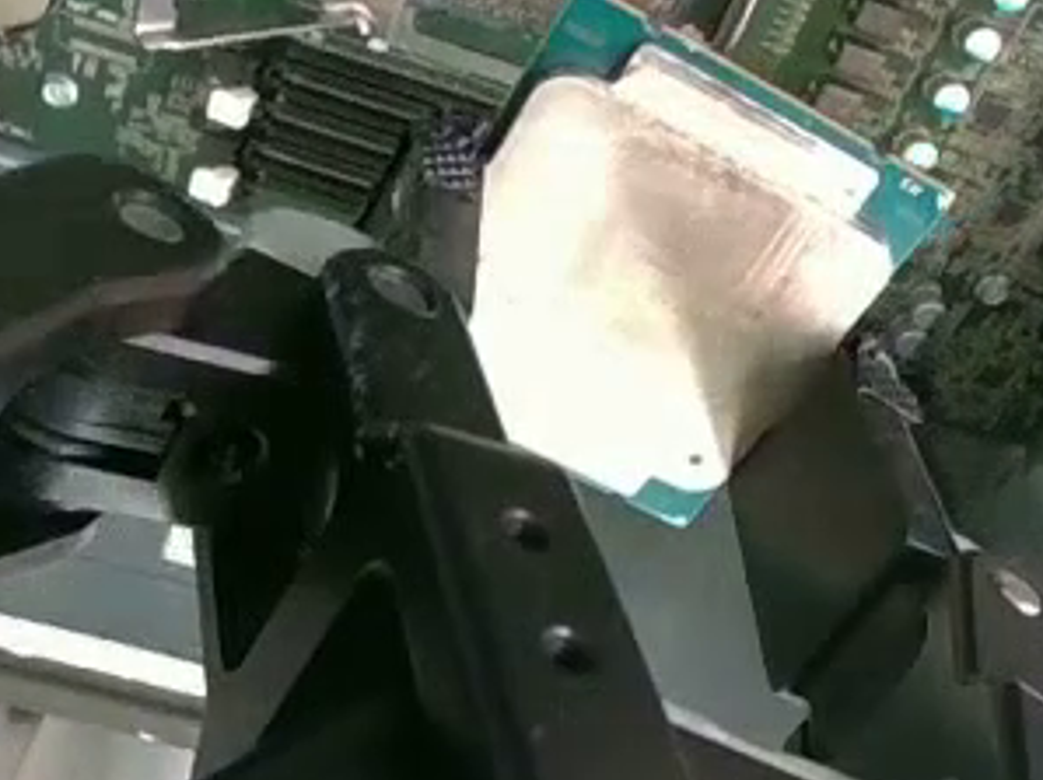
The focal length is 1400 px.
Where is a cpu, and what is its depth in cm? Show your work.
Pixel: (656, 267)
Edges: (482, 170), (812, 361)
Size in the image = √((812 − 482)² + (361 − 170)²) = 381 px
True size ≈ 4.1 cm
Depth = focal length × true size ÷ size in the image = 1400 × 4.1 ÷ 381 = 15.1 cm
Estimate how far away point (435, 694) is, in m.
0.077
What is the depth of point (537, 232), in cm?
14.2
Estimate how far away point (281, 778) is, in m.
0.071
